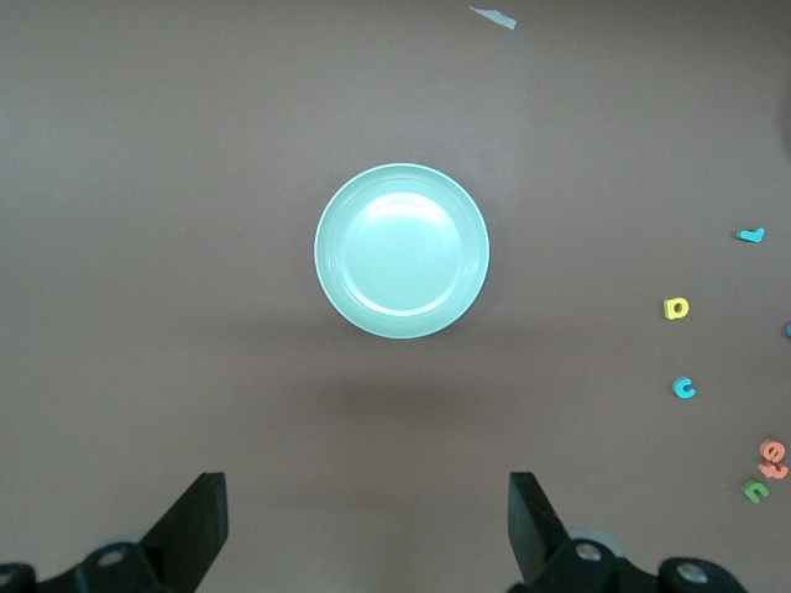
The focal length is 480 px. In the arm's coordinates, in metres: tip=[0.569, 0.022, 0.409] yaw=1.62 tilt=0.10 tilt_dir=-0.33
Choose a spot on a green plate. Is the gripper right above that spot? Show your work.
Green plate: pixel (403, 252)
Spot straight below the gripper: (403, 292)
Gap right in the picture ≈ 0.001 m
Gap up in the picture ≈ 0.047 m
Picture right, in the arm's axes = (cos(yaw), sin(yaw)) = (cos(1.62), sin(1.62)) = (-0.049, 0.999)
Picture up, in the arm's axes = (-sin(yaw), cos(yaw)) = (-0.999, -0.049)
Move = gap right × picture right + gap up × picture up = 0.001 × (-0.049, 0.999) + 0.047 × (-0.999, -0.049) = (-0.047, -0.001) m
Goal = tip + move = (0.569, 0.022) + (-0.047, -0.001) = (0.522, 0.021) m
Length of the move = √((-0.047)² + (-0.001)²) = 0.047 m
Lined up (within 0.02 m)? 0.047 ≥ 0.02, so no
